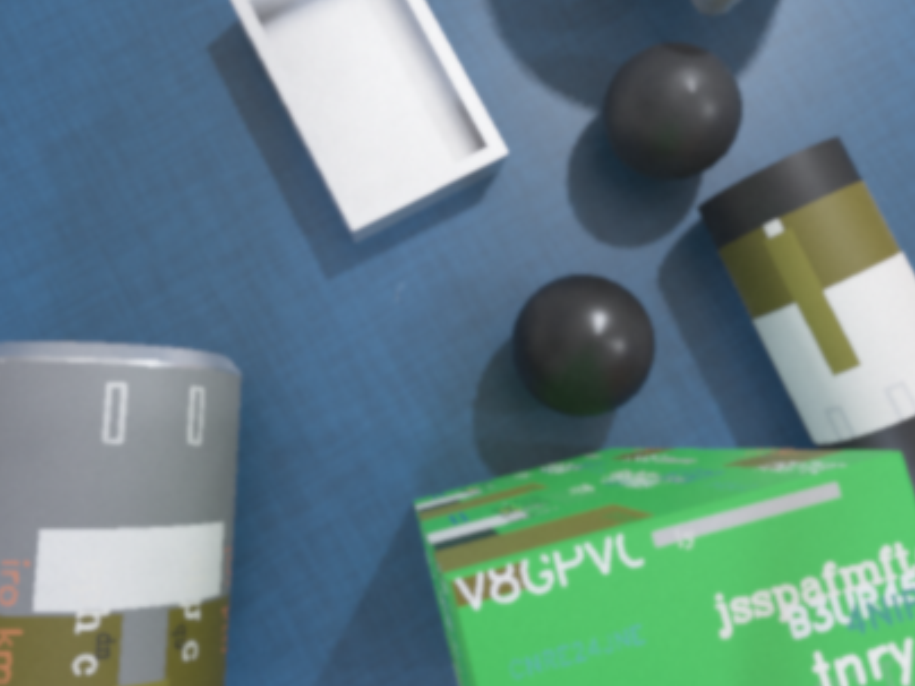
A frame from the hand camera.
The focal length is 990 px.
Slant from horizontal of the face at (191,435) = 53°
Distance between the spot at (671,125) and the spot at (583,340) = 3 inches
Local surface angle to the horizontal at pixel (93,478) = 17°
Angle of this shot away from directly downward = 7°
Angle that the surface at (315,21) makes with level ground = 0°
